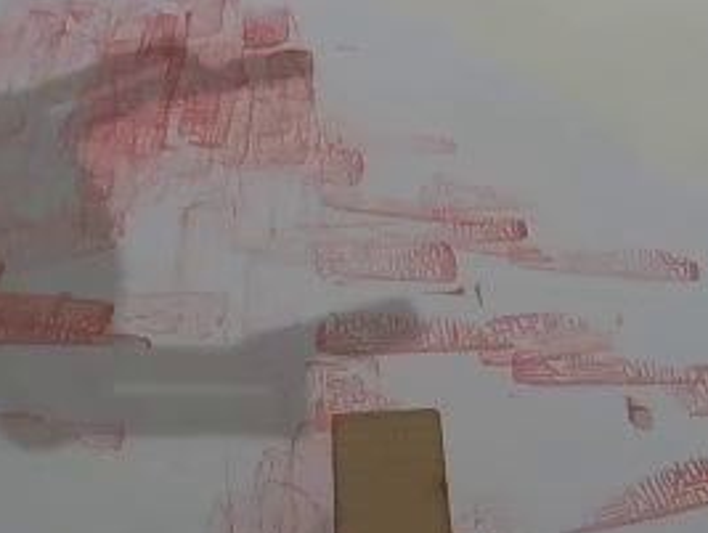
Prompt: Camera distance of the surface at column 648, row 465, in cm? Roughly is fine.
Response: It's 20cm away.

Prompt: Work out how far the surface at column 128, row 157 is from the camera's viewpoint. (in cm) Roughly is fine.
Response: I'd estimate 25cm.

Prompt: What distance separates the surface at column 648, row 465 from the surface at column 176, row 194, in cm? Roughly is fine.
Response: 12cm or so.

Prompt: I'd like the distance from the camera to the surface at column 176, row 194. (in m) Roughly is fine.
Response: It's roughly 0.24m from the lens.

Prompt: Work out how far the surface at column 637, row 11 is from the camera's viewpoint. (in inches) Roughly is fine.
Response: Estimated at 11in.

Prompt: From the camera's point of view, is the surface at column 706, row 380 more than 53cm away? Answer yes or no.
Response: No.

